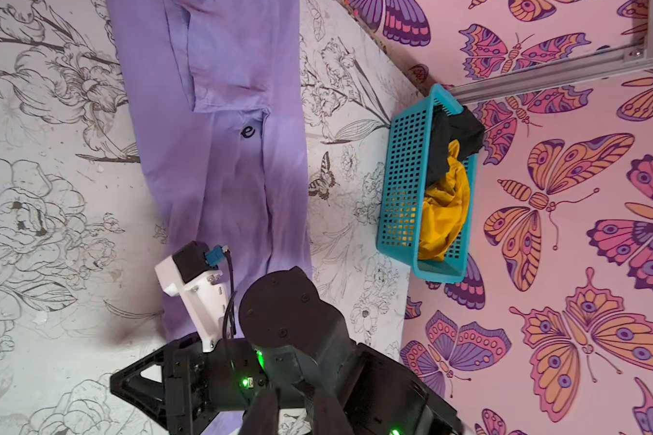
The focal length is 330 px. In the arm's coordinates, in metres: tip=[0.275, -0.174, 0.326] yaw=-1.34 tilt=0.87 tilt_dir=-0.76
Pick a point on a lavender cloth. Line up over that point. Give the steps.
Lavender cloth: pixel (202, 3)
Spot straight below the gripper: (71, 274)
Gap right in the picture ≈ 0.138 m
Gap up in the picture ≈ 0.293 m
Picture right, in the arm's axes = (cos(yaw), sin(yaw)) = (cos(-1.34), sin(-1.34)) = (0.229, -0.973)
Picture up, in the arm's axes = (-sin(yaw), cos(yaw)) = (0.973, 0.229)
Move = gap right · picture right + gap up · picture up = 0.138 · (0.229, -0.973) + 0.293 · (0.973, 0.229) = (0.317, -0.067) m
New position = tip + move = (0.275, -0.174) + (0.317, -0.067) = (0.592, -0.241) m
Distance to move = √(0.317² + (-0.067)²) = 0.324 m
Lined up to begin with (within 0.02 m)? 0.324 ≥ 0.02, so no
